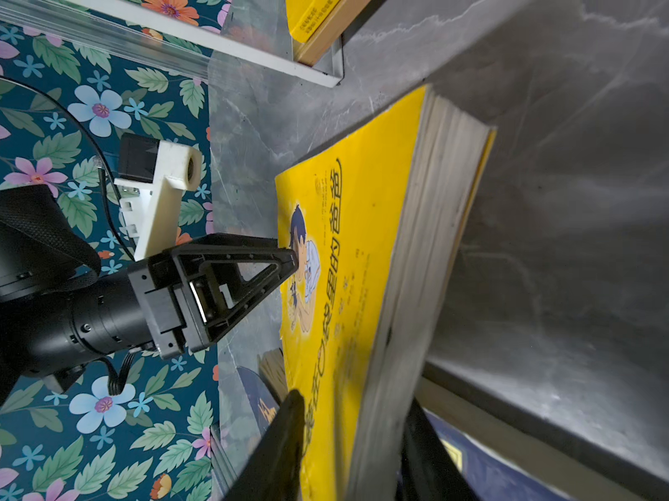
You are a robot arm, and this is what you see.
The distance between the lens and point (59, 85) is 51.6 centimetres.
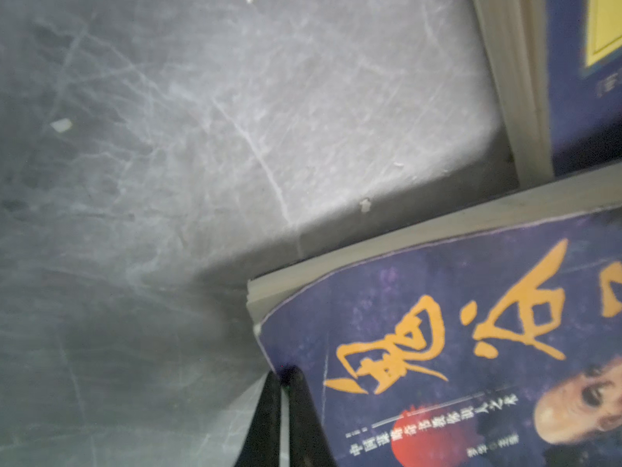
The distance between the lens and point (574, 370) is 11.2 centimetres.
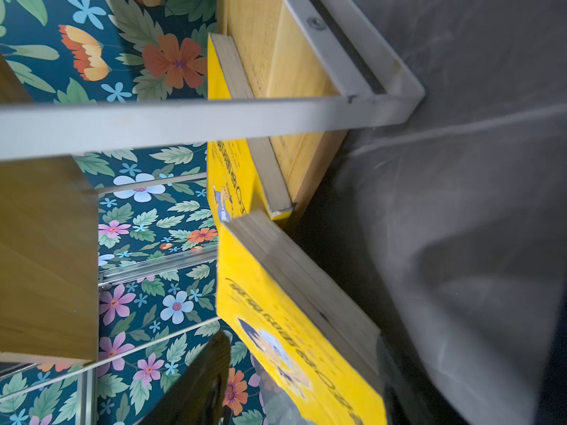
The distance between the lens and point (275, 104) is 6.3 centimetres.
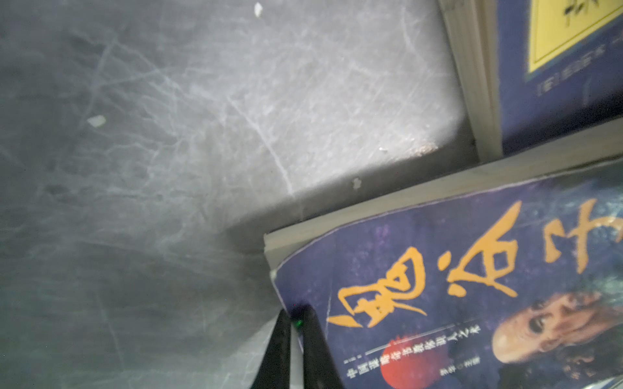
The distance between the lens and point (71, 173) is 8.2 centimetres.
